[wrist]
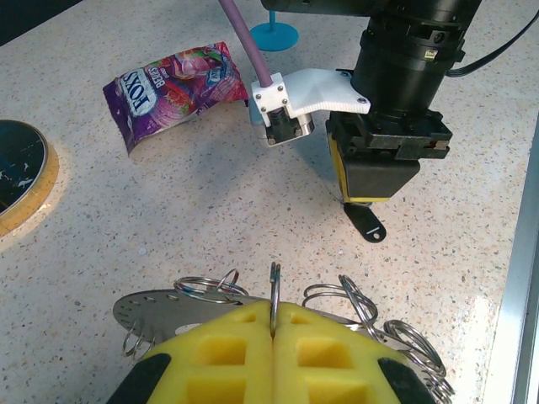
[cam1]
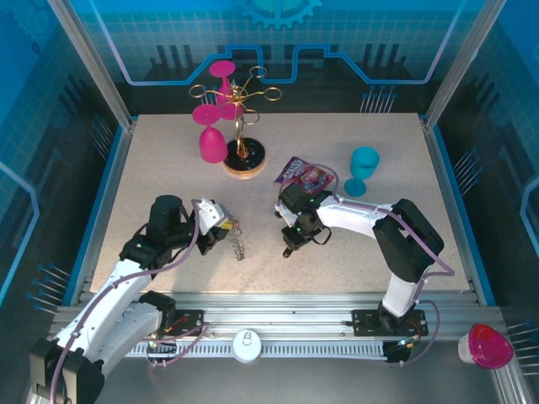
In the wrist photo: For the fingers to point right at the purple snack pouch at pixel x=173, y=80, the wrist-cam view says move up.
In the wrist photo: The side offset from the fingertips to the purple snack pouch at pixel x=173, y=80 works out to 11.2 cm left.
